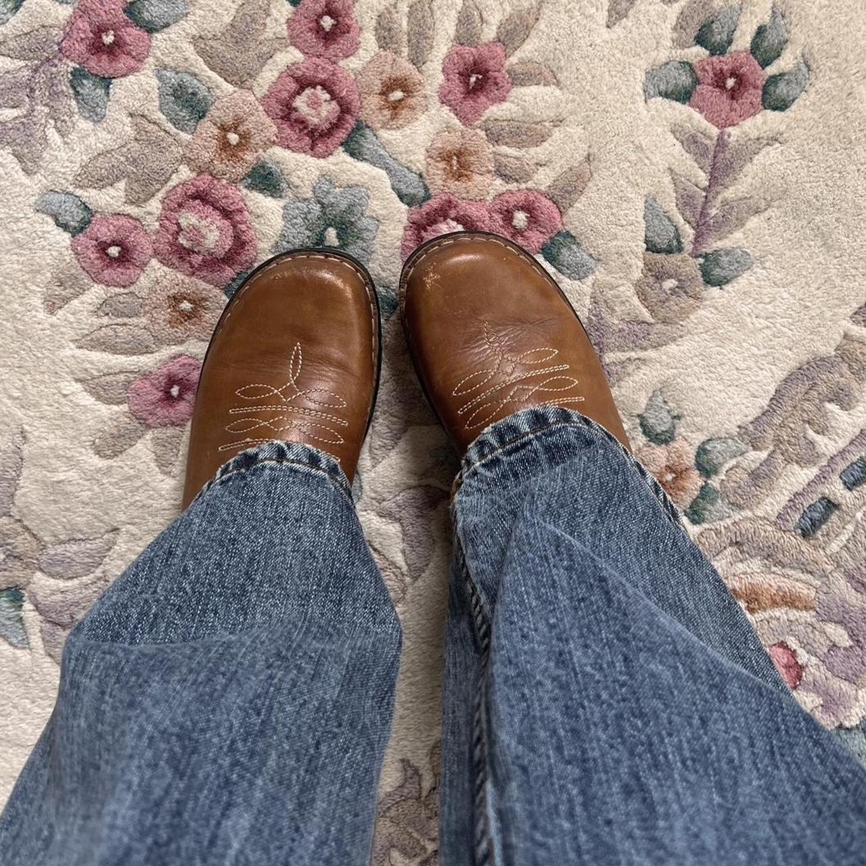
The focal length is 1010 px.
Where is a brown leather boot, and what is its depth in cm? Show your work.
Position in the image: (289, 364)
Endpoints: (185, 506), (357, 263)
Size in the image = √((357 - 185)² + (506 - 263)²) = 298 px
Actual size ≈ 17.5 cm
Depth = focal length · actual size / size in the image = 1010 · 17.5 / 298 = 59.3 cm
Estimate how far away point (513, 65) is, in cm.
59.5
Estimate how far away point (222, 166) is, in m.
0.592
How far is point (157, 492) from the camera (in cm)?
61.6
